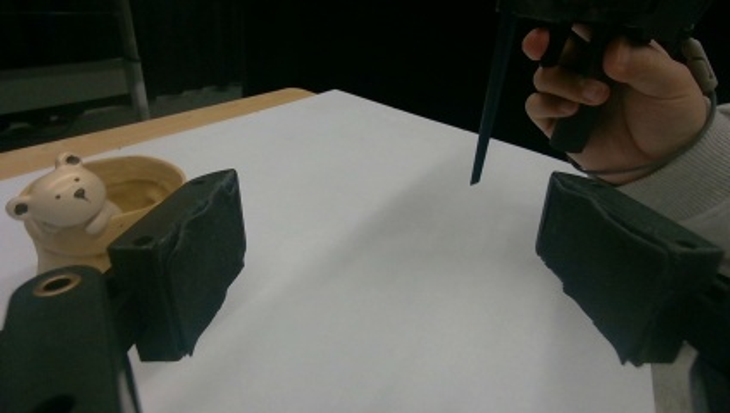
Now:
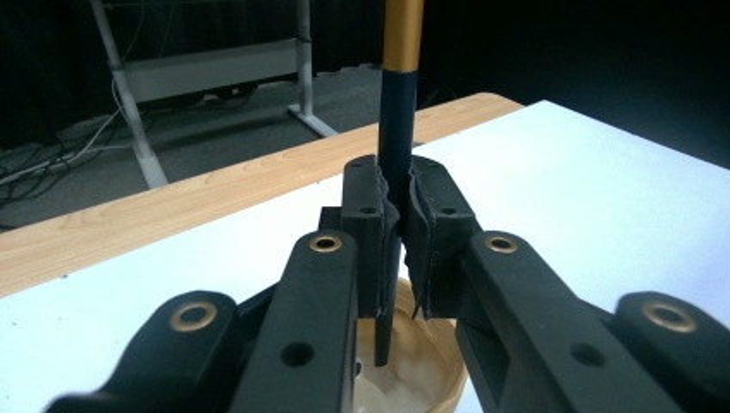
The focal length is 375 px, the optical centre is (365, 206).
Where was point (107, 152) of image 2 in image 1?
out of view
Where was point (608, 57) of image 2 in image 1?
[400, 65]
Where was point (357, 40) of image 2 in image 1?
[196, 62]
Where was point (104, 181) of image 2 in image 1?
out of view
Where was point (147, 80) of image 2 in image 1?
out of view
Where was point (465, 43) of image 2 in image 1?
[293, 59]
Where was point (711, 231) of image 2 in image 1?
[427, 158]
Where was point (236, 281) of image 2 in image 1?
hidden
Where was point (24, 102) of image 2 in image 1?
out of view
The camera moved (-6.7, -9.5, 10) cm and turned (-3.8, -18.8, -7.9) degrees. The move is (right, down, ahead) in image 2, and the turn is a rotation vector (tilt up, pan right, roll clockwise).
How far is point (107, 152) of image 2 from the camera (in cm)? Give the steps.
Same point in image 1: out of view, so can't triangulate
Estimated depth ≈ 159.6 cm
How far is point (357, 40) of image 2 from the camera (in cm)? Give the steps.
Same point in image 1: (196, 62)
Lens distortion: small
Corrected for the turn = (196, 62) rotated by (3.8, 18.8, 7.9) degrees = (347, 32)
Parallax in x = 347 - 357 = -10 px
Pixels from centre = 347 - 365 = -18 px
Depth = (focal length * move right - pixels from centre * move ahead) / parallax = (375 * (-6.7) - (-18) * 10) / (-10) = (-2512.5 - (-180)) / (-10) = -2332.5 / (-10) = 233.2 cm
